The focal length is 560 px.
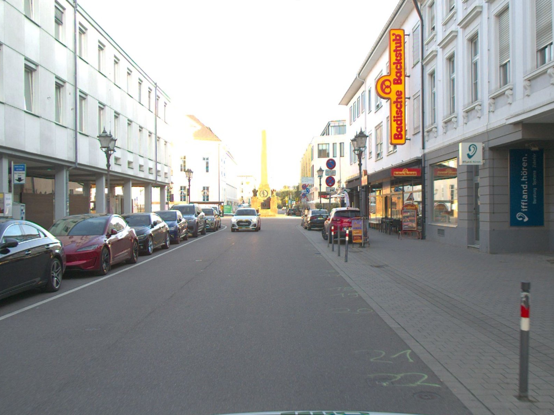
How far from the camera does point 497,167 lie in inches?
707

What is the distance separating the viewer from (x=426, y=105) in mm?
25785

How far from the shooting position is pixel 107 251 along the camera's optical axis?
1363 cm

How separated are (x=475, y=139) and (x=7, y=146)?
1733 cm

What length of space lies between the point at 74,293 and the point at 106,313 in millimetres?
2659

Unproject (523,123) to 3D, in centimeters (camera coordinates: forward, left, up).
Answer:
(1549, -693, 226)

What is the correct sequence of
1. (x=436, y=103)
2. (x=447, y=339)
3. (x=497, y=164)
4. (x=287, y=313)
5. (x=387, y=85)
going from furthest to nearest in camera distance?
1. (x=387, y=85)
2. (x=436, y=103)
3. (x=497, y=164)
4. (x=287, y=313)
5. (x=447, y=339)

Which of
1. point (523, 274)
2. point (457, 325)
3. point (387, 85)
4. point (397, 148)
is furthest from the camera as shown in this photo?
point (397, 148)

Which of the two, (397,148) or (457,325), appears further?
(397,148)

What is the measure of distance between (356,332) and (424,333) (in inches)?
33.7

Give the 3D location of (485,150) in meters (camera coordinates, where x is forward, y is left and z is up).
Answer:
(18.38, -6.93, 1.82)

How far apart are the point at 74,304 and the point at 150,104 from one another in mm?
39377

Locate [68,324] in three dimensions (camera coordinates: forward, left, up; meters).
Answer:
(7.61, 2.79, -1.50)

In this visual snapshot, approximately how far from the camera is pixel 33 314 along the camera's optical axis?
8480 mm

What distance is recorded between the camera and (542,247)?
18.0 m

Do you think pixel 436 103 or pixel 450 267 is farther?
pixel 436 103

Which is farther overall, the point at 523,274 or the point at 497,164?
the point at 497,164

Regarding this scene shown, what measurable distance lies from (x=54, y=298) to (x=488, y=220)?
13592mm

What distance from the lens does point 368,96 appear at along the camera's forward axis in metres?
42.2

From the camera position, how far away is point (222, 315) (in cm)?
811

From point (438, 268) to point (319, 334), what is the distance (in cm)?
828

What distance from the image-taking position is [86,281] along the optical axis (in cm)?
1253

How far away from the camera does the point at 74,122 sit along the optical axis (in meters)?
28.8
